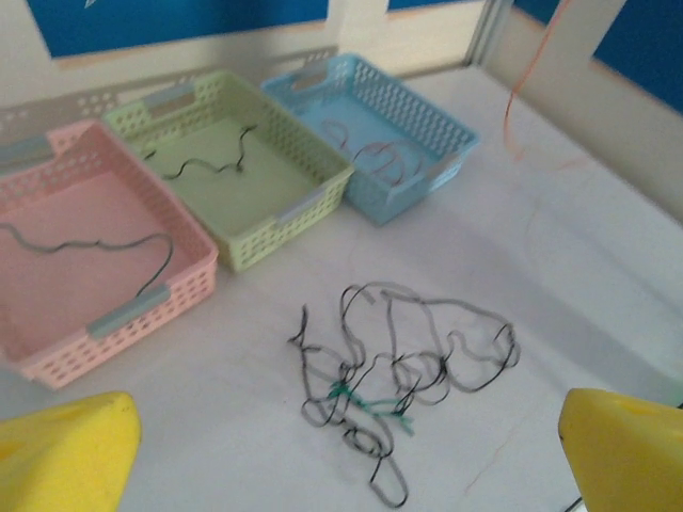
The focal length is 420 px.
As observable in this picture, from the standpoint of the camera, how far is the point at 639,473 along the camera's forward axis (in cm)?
7.1

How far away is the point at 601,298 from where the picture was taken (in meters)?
0.583

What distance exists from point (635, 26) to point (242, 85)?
648mm

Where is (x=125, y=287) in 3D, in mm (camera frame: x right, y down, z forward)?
(-257, 38, 495)

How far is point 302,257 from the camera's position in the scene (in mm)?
561

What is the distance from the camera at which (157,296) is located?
16.06 inches

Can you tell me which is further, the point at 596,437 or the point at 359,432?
the point at 359,432

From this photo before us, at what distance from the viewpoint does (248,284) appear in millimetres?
525

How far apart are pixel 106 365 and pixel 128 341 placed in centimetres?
3.3

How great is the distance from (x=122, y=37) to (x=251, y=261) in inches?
14.15

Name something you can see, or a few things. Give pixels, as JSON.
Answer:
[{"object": "short green strand", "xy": [363, 401]}]

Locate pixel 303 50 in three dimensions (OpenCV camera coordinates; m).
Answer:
(-0.068, -0.359, 0.731)

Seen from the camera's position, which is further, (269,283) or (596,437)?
(269,283)

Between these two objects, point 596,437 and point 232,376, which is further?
point 232,376

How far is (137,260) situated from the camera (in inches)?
20.43

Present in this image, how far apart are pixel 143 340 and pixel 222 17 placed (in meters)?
0.476

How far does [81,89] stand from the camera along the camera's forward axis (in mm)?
589

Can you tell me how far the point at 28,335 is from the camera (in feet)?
1.464
